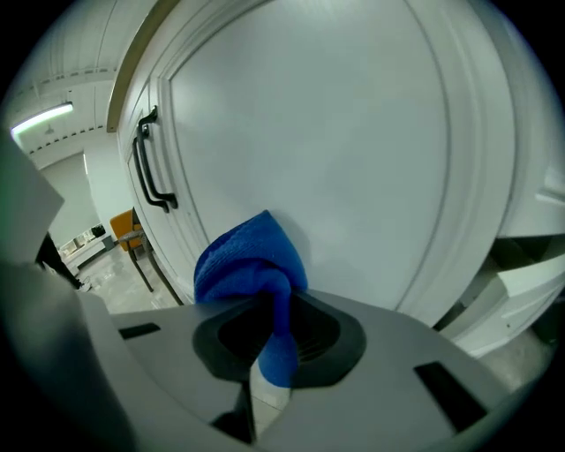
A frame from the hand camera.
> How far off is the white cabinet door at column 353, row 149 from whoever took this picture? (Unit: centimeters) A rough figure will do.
It's 5 centimeters away.
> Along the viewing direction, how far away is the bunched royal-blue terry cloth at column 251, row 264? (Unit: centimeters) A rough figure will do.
The bunched royal-blue terry cloth at column 251, row 264 sits about 9 centimeters away.
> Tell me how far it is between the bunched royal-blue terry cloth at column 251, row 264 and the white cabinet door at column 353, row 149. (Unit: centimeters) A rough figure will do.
Roughly 9 centimeters in a straight line.
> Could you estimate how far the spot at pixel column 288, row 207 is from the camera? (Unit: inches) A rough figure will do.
That's 3 inches.
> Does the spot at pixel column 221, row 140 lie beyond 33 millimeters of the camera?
yes
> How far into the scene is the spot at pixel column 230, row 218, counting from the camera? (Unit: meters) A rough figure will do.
The spot at pixel column 230, row 218 sits about 0.11 meters away.
